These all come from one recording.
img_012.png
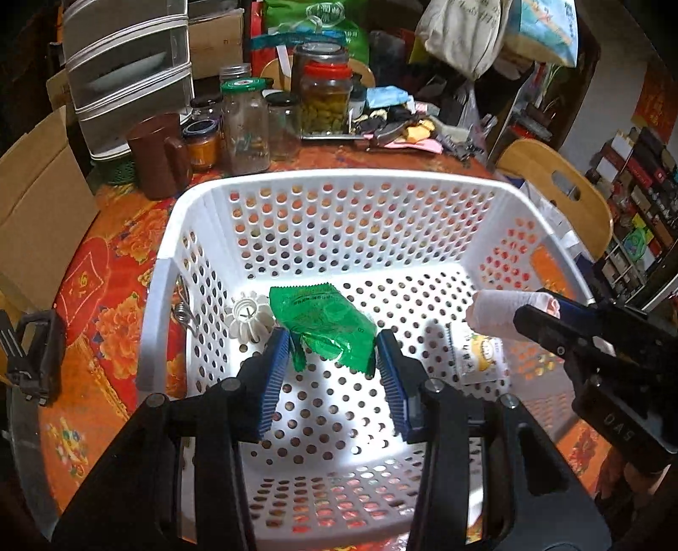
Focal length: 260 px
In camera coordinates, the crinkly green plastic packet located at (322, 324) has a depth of 133 mm.
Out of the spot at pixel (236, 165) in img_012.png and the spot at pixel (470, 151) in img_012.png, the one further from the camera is the spot at pixel (470, 151) in img_012.png.
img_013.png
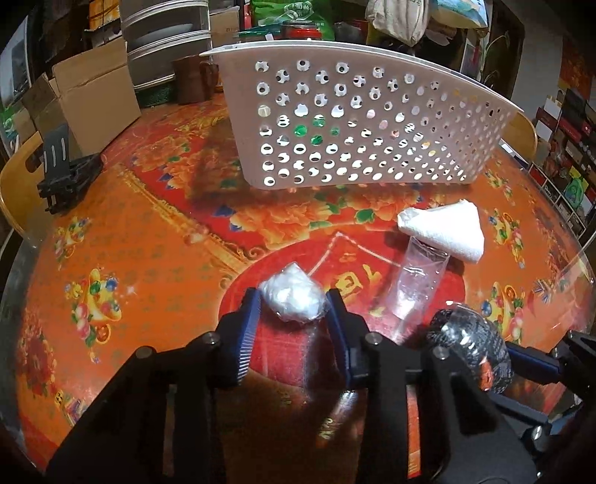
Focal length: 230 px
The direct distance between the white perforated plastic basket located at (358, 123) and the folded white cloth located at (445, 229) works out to 97 mm.
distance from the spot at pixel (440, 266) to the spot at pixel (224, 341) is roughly 142 mm
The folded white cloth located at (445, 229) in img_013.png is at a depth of 140 mm.
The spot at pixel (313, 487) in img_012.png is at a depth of 122 mm.
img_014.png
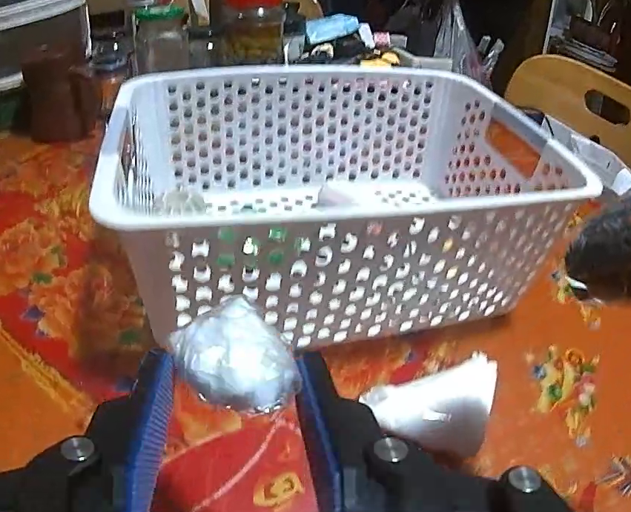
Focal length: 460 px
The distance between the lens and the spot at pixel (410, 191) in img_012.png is 200 mm.
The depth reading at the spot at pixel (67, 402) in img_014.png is 237 mm.
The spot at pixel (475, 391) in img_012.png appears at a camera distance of 200 mm.
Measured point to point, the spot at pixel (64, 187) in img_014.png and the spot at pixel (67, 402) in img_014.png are 253 mm apart.
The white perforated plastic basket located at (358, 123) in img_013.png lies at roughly 137 mm from the camera.
